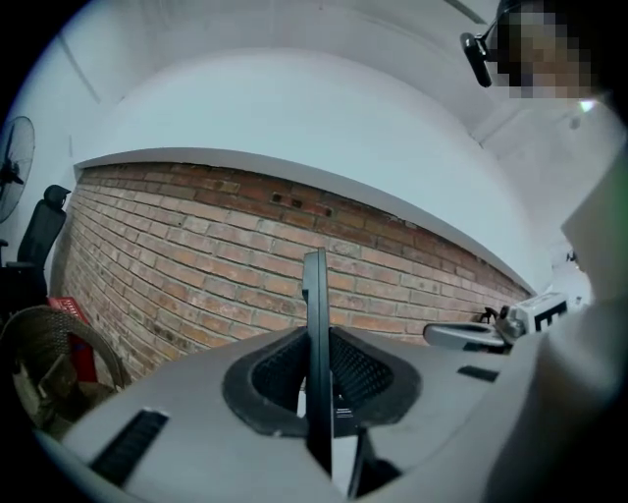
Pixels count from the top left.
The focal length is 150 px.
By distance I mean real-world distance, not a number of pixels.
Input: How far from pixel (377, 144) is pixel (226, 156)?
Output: around 54.1 cm
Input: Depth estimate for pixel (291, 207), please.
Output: around 51.2 cm
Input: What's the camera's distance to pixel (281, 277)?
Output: around 46.2 cm
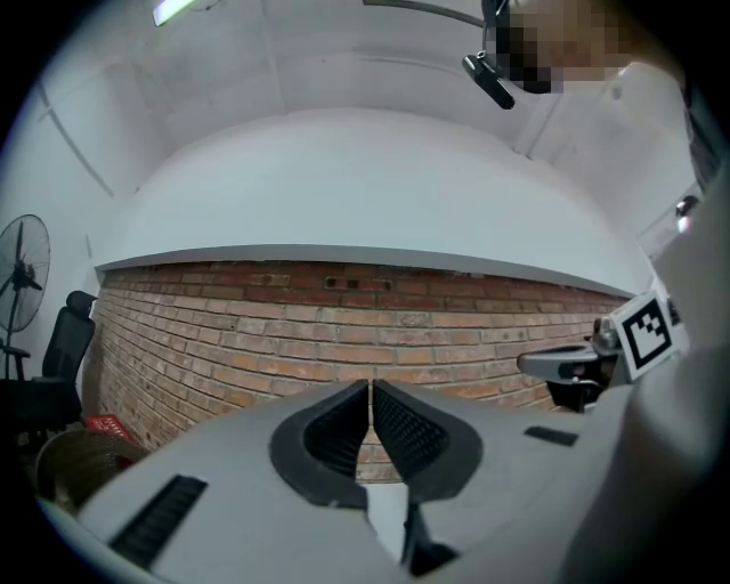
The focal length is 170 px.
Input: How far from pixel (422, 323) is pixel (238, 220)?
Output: around 74.4 cm
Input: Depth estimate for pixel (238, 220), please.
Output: around 51.8 cm
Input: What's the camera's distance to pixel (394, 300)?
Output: around 56.6 cm
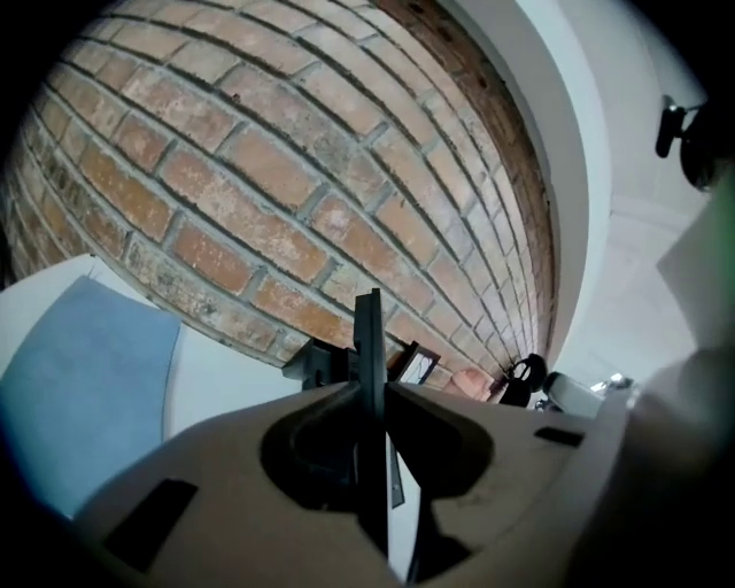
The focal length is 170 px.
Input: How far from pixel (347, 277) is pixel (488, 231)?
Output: around 28.9 cm
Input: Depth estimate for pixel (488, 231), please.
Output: around 28.9 cm
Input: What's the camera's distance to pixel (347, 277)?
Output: around 22.5 cm
